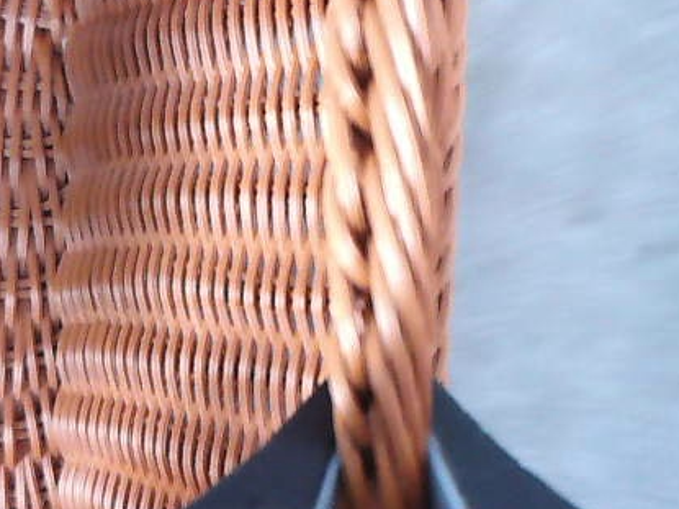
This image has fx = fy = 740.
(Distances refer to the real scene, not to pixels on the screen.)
Length of the straight line joining the point at column 514, row 200 and the point at column 481, row 465?
Around 163 millimeters, point to point.

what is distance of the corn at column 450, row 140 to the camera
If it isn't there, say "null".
null

How far does the point at column 164, row 418 sit from the point at column 179, row 413?
Somewhere around 6 millimeters.

Report the point-to-point distance between the point at column 648, row 468 and the brown wicker basket at column 180, row 225. If it isn't there, say "null".
Estimated: 157 millimeters.

